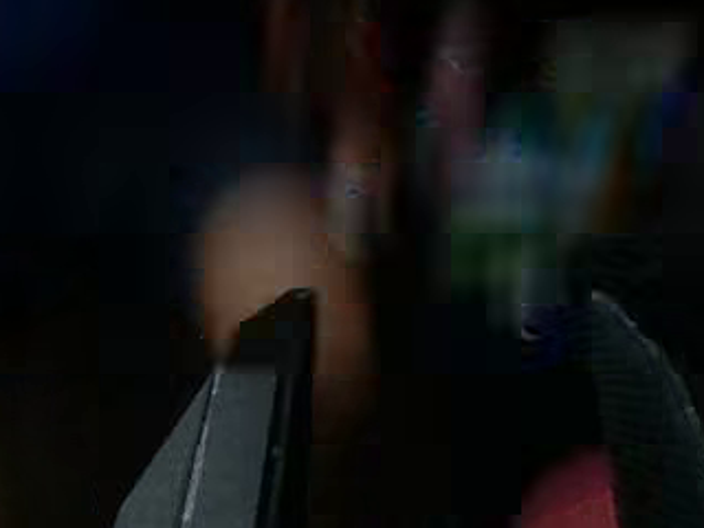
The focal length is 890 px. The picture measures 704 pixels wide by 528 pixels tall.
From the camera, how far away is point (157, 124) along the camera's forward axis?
922mm

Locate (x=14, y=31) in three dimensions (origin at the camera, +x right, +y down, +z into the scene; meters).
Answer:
(-0.341, -0.235, 0.890)

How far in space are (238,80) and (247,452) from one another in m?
0.874

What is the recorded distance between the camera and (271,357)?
9.4cm

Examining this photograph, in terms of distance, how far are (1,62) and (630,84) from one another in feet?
2.145

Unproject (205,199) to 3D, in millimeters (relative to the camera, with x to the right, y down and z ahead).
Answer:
(-154, -70, 941)

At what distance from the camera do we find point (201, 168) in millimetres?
935

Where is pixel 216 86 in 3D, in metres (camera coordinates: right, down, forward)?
(-0.141, -0.186, 0.923)

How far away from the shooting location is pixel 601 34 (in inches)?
37.05

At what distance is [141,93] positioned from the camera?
0.916 meters

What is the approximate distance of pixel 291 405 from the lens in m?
0.088

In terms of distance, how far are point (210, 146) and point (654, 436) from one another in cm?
86.8

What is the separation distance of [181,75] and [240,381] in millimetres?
868

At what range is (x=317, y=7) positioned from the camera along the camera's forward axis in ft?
3.045

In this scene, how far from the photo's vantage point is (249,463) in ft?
0.268

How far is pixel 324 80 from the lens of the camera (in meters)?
0.934
